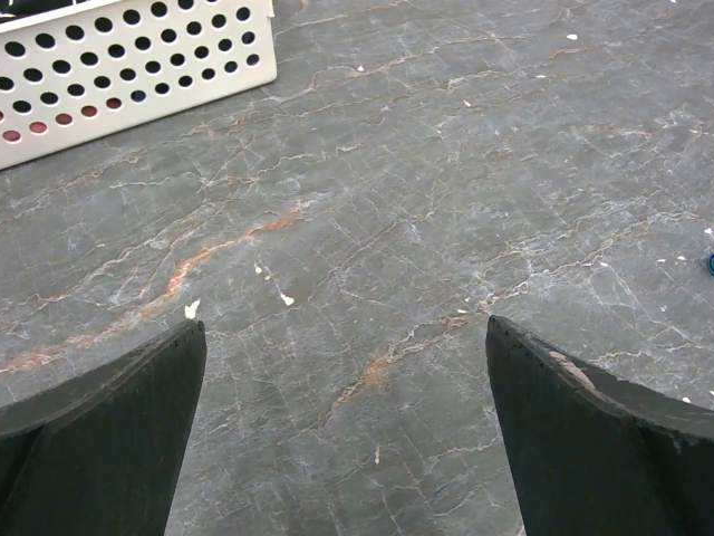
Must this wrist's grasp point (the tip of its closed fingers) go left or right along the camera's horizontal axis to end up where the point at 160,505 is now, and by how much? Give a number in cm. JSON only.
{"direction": "left", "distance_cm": 4.2}

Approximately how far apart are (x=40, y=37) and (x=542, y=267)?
0.282 meters

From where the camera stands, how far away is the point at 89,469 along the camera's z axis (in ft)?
0.265

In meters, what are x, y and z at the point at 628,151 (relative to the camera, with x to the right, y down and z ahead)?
(0.162, -0.070, 0.289)

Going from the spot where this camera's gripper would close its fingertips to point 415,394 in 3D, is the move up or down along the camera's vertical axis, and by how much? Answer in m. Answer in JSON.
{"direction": "down", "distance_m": 0.037}

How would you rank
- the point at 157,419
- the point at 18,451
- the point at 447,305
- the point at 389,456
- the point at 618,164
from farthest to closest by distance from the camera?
the point at 618,164
the point at 447,305
the point at 389,456
the point at 157,419
the point at 18,451

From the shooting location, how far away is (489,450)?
0.200 m

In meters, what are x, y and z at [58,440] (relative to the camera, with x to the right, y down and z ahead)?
(-0.046, 0.026, 0.072)

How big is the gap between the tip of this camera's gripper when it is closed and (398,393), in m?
0.077

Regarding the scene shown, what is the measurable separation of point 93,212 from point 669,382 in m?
0.307

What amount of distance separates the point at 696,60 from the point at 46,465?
1.383 feet

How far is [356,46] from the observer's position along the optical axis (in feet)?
1.151

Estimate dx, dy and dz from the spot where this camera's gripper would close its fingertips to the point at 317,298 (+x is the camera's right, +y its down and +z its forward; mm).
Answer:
(-16, -4, 91)

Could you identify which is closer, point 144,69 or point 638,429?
point 638,429

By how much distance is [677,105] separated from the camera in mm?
309

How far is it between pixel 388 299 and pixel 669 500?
0.177m

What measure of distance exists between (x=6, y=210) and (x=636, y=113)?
38.8 centimetres

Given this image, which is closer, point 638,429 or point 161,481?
point 638,429

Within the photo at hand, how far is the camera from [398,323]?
23.1 centimetres

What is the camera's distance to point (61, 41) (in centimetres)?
24.6

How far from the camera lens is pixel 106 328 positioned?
23.3 centimetres

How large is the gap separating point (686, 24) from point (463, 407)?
0.345 metres

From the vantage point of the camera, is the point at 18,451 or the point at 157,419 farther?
the point at 157,419

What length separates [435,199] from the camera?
272 millimetres

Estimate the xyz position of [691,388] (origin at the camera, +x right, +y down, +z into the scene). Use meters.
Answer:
(0.147, 0.053, 0.212)

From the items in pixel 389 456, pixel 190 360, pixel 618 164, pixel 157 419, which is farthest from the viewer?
pixel 618 164

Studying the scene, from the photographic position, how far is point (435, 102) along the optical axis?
31.6cm
